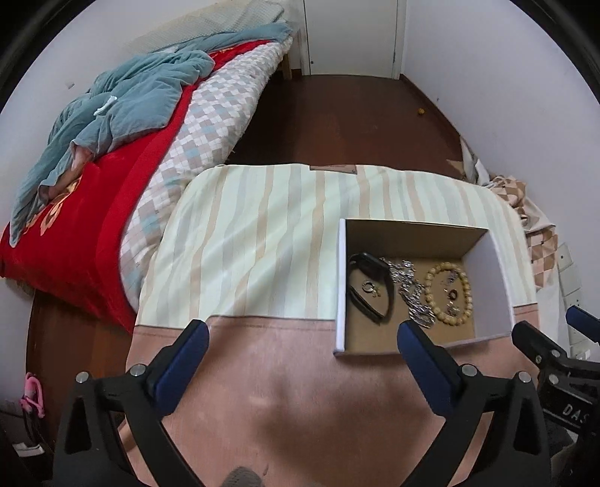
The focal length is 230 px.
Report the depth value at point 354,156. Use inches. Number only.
40.6
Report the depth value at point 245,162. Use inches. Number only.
41.4
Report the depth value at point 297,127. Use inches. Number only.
46.5
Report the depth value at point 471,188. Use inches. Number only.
12.0
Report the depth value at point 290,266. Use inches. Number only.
10.1
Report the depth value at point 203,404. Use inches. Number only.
7.7
